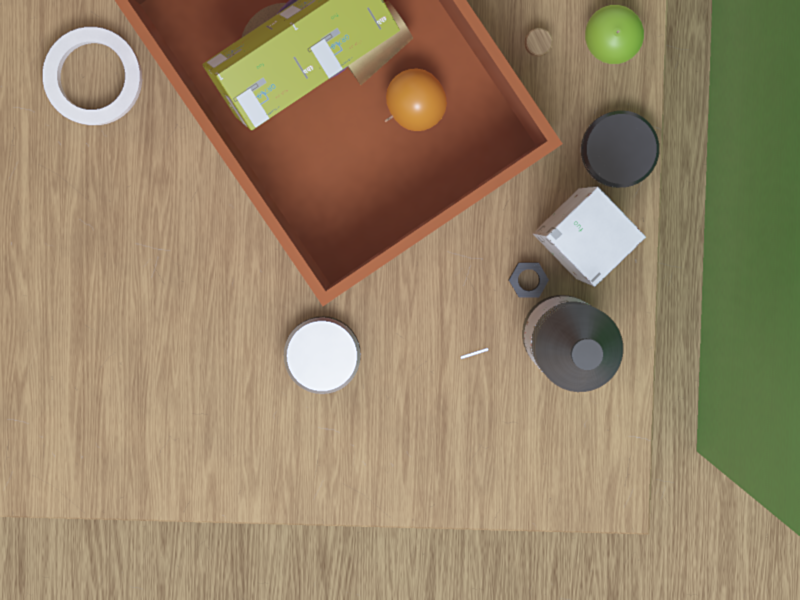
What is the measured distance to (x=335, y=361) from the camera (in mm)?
2205

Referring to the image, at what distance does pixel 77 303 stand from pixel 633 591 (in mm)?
1250

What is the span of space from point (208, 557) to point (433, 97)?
1.209 m

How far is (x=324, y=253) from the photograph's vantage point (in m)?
2.231

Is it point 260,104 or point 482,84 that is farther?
point 482,84

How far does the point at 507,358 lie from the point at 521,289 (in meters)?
0.082

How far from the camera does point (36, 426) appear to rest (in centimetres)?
224.3

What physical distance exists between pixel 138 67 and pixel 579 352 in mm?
619

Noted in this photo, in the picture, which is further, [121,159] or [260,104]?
[121,159]

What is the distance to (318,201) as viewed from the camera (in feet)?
7.312

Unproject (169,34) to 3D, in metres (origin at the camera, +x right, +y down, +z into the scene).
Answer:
(-0.257, -0.296, 2.219)

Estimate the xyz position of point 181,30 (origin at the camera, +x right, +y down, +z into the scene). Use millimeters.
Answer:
(-243, -300, 2219)

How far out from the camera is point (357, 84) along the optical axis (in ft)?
7.292

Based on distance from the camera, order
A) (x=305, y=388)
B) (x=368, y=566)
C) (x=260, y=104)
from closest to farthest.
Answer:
(x=260, y=104) < (x=305, y=388) < (x=368, y=566)

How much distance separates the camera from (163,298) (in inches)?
88.05

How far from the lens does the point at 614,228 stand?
6.636 feet

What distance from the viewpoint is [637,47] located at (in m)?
2.179
